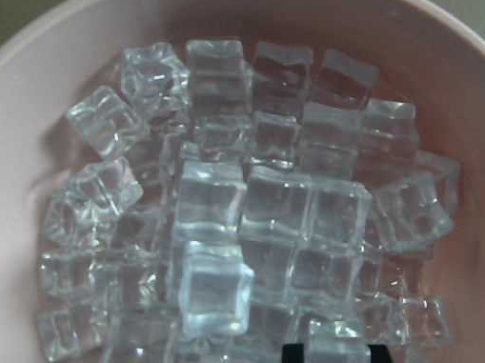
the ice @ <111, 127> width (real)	2.0 cm
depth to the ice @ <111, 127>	15.9 cm
